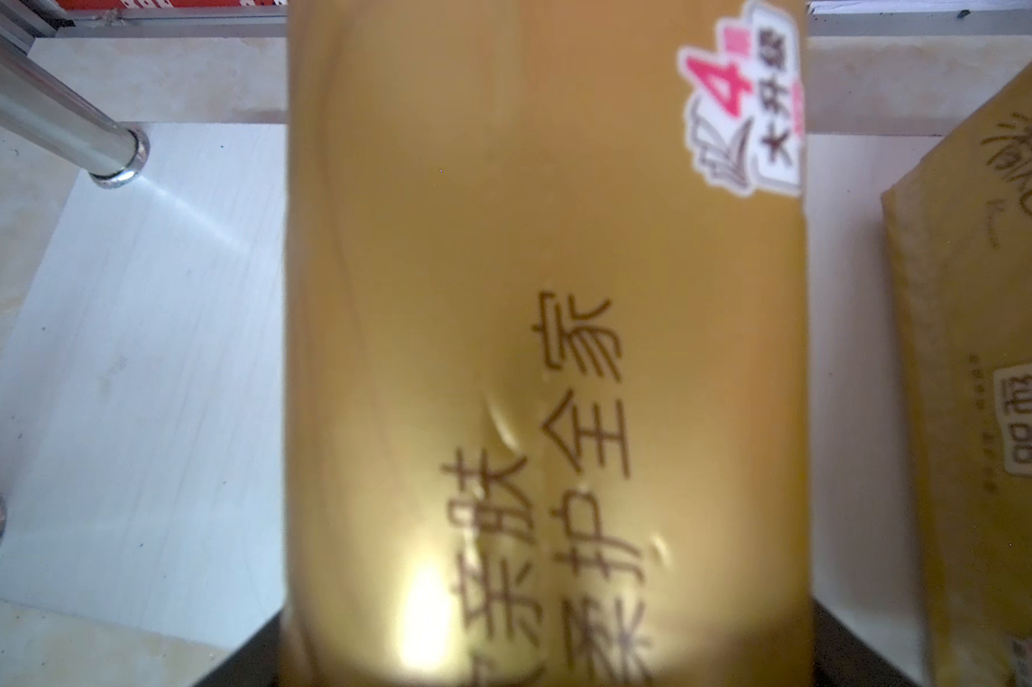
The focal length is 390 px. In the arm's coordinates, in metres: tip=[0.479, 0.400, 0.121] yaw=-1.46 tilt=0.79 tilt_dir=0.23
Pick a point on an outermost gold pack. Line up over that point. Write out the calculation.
Outermost gold pack: at (991, 210)
Spot straight below the gripper: (557, 540)
Error right in the image ≈ 0.114 m
Error up in the image ≈ 0.078 m
Image right, in the arm's axes = (cos(yaw), sin(yaw)) = (cos(-1.46), sin(-1.46)) = (0.111, -0.994)
Image up, in the arm's axes = (-sin(yaw), cos(yaw)) = (0.994, 0.111)
Move = error right * image right + error up * image up = 0.114 * (0.111, -0.994) + 0.078 * (0.994, 0.111) = (0.090, -0.105) m
Goal = tip + move = (0.479, 0.400) + (0.090, -0.105) = (0.569, 0.295) m
Distance to move = sqrt(0.090^2 + (-0.105)^2) = 0.138 m
Already lined up (within 0.02 m)? 0.138 >= 0.02, so no
